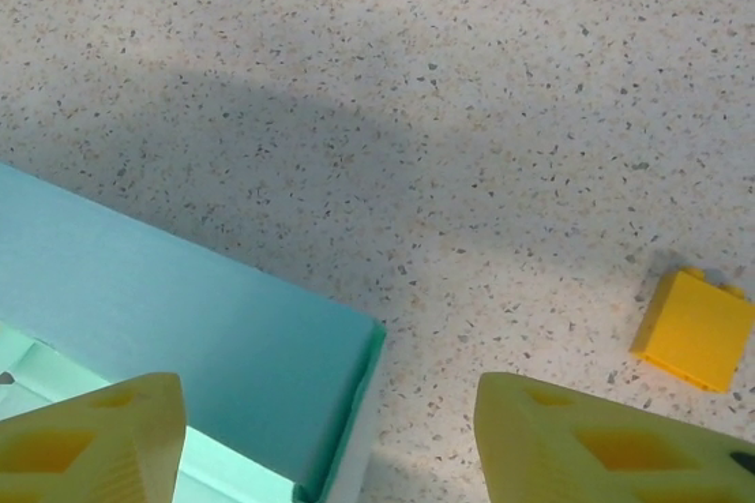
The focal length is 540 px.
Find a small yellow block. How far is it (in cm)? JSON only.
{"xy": [697, 329], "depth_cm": 21.0}
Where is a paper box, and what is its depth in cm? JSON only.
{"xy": [143, 292], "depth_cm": 13.9}
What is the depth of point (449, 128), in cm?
26.4
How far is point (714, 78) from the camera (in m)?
0.25
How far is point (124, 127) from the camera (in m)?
0.29
